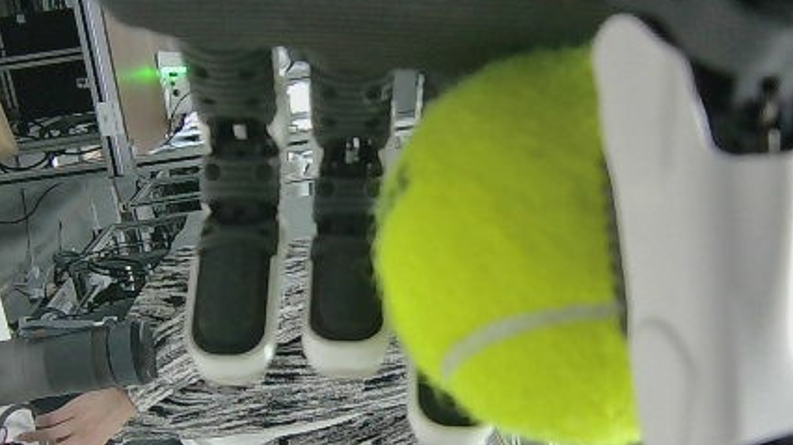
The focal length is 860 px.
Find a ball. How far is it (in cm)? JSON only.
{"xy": [512, 248], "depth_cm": 10.0}
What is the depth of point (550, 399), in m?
0.106
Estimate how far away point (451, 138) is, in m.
0.102
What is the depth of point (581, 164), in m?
0.097
